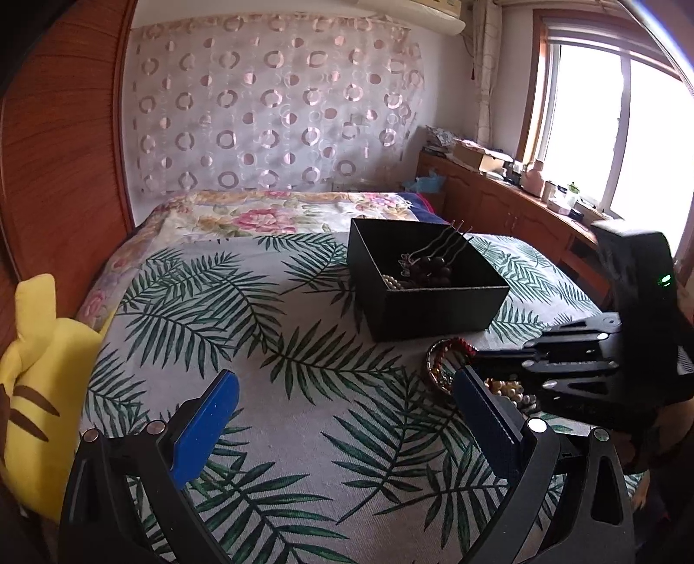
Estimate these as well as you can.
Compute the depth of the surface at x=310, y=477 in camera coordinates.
Approximately 0.4 ft.
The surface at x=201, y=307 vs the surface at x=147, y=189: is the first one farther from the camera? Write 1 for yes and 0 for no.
0
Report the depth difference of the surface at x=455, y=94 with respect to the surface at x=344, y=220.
1.9 ft farther.
